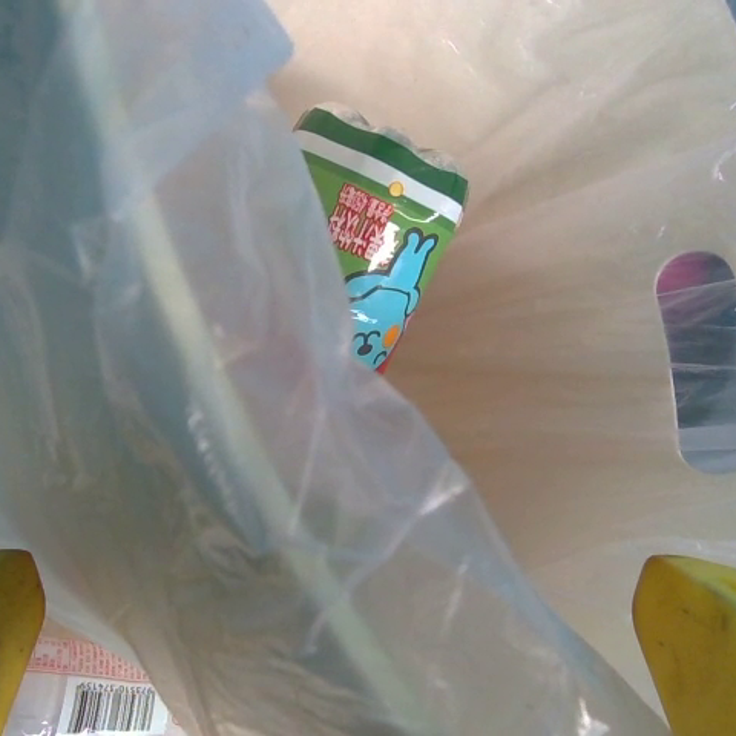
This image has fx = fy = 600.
Q: Poking the bag at 144,407 so it moves toward the image's vertical centre line: left or right side?
A: Left.
Q: In photo terms, if a rope tied to the barcode is pulled leftwards, does the barcode move away from the centre or toward the centre?
A: Away from the centre.
